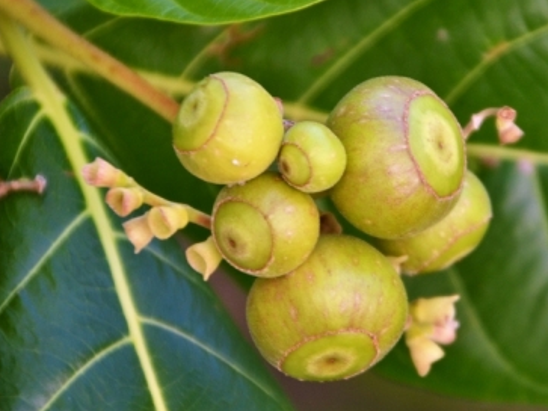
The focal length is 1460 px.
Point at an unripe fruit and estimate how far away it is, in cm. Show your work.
Location: (397, 157)
Opposite edges: (391, 77), (402, 236)
Size in pixels = sqrt((402 - 391)**2 + (236 - 77)**2) = 159 px
Actual size ~ 1.9 cm
Distance from the camera = focal length * actual size / size in pixels = 1460 * 1.9 / 159 = 17.4 cm
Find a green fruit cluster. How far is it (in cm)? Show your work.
Location: (361, 182)
Opposite edges: (234, 73), (403, 330)
Size in pixels = sqrt((403 - 234)**2 + (330 - 73)**2) = 308 px
Actual size ~ 3.7 cm
Distance from the camera = focal length * actual size / size in pixels = 1460 * 3.7 / 308 = 17.5 cm
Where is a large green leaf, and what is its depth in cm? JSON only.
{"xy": [547, 191], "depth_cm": 23.2}
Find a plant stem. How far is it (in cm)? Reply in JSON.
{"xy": [70, 41], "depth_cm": 19.6}
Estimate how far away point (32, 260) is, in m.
0.193
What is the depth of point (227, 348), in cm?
20.2
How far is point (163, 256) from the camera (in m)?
0.200
